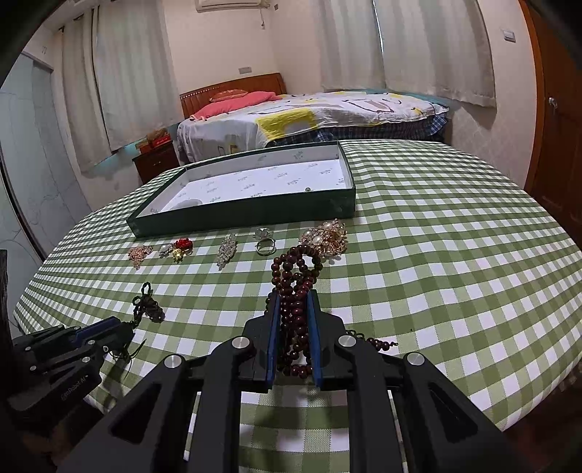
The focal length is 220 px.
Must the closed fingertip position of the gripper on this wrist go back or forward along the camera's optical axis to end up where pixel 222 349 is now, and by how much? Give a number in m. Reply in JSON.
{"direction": "back", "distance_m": 0.060}

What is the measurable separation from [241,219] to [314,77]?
2589 mm

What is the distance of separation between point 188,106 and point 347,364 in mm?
2782

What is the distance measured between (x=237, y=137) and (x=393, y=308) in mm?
797

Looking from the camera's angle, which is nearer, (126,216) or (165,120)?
(126,216)

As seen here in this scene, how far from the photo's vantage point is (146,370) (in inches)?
4.92

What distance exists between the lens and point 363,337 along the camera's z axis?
0.433 ft

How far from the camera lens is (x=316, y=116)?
69.4 centimetres

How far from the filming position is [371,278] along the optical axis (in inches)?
6.72

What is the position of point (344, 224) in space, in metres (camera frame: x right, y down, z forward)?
(0.053, -0.020, 0.234)

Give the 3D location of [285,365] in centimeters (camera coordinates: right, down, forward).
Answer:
(-0.5, 6.6, 10.8)

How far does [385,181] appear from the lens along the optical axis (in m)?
0.300

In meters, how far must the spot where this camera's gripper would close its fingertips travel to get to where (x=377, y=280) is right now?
0.076

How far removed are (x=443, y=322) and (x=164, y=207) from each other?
0.437m

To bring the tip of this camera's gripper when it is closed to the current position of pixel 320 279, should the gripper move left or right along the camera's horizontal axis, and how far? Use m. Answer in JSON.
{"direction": "right", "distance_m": 0.020}

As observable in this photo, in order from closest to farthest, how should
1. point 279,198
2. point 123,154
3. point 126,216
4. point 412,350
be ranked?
point 412,350 < point 279,198 < point 126,216 < point 123,154

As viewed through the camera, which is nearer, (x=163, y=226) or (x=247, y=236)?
(x=247, y=236)

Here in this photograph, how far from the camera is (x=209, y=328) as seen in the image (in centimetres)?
15.5

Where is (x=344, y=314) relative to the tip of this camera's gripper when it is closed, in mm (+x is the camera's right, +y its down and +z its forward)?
(34, 14, 21)

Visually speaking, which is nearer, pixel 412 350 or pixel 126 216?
pixel 412 350

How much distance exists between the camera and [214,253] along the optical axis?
23.0 centimetres

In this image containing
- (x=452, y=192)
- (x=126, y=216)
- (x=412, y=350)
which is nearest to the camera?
(x=412, y=350)

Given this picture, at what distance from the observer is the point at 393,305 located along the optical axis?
0.147m

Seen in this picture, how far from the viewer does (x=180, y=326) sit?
15.9 centimetres

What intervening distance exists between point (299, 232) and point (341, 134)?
0.710 meters

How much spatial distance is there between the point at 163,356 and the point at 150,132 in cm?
259.9

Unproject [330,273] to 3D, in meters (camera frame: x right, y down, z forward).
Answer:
(0.029, 0.025, 0.182)
